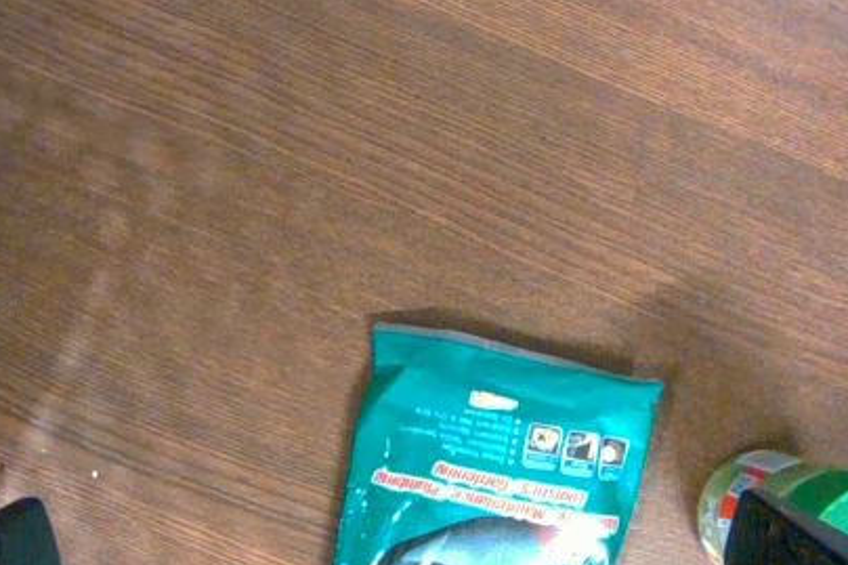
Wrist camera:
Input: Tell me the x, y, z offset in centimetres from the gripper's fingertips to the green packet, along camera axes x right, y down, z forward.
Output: (5.0, 3.0, 21.7)
